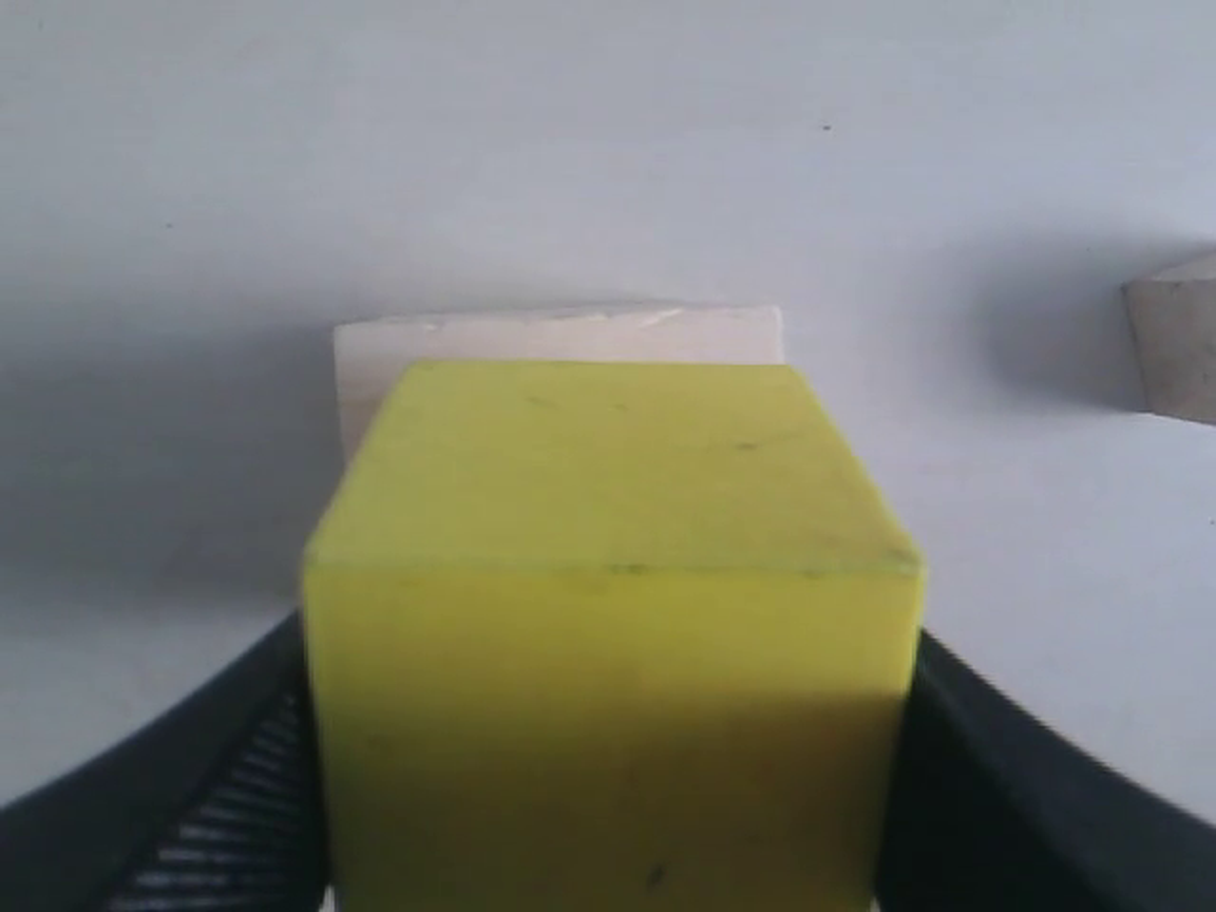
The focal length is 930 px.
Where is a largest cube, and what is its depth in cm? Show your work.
Location: (614, 593)
Edge pixels: (308, 636), (916, 636)
Span in pixels = 916 - 308 = 608 px
Actual span: about 5.5 cm
Distance from the camera = focal length * actual span / span in pixels = 930 * 5.5 / 608 = 8.4 cm
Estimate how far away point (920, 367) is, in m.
0.255
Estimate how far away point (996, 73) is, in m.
0.248
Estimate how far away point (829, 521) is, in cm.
8.9
